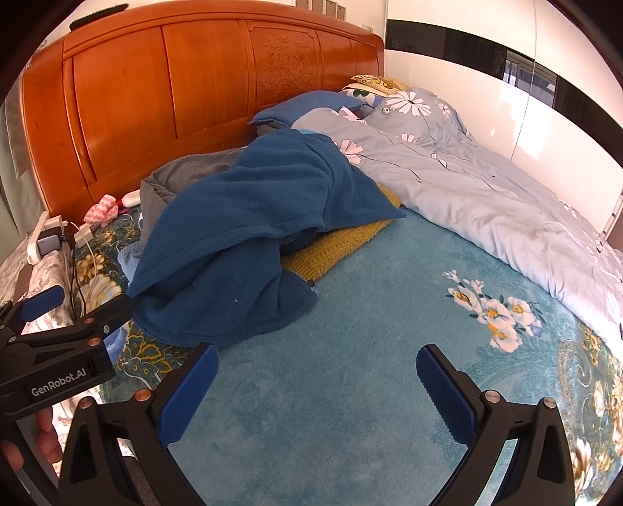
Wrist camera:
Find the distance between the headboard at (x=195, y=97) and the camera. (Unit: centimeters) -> It's 47.6 centimeters away.
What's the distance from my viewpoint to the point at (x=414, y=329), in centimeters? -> Roughly 31.0 centimeters.
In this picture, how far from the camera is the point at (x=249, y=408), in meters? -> Around 0.228 meters.
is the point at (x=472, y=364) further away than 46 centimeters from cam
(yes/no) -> no
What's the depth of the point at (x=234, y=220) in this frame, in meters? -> Estimated at 0.250 meters.
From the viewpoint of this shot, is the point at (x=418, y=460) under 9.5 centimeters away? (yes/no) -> no
